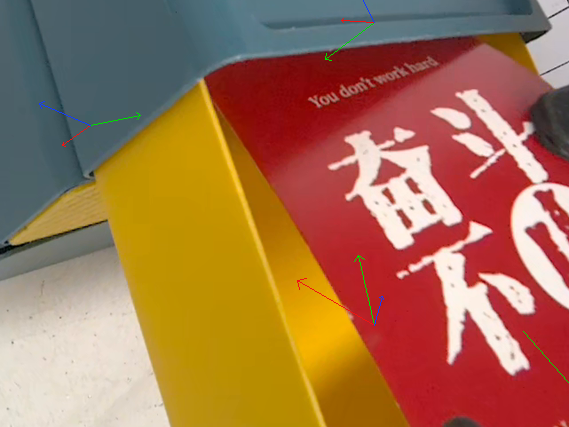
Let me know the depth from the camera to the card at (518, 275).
17.3 cm
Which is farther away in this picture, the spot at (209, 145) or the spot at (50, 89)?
the spot at (50, 89)
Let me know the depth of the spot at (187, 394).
16.3 cm
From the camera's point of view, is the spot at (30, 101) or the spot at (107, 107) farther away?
the spot at (30, 101)
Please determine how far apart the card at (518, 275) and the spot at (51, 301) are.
22.8 cm
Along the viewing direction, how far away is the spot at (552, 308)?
17.3 cm
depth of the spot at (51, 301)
31.1 cm
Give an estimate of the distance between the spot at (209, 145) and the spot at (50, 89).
6.6 cm
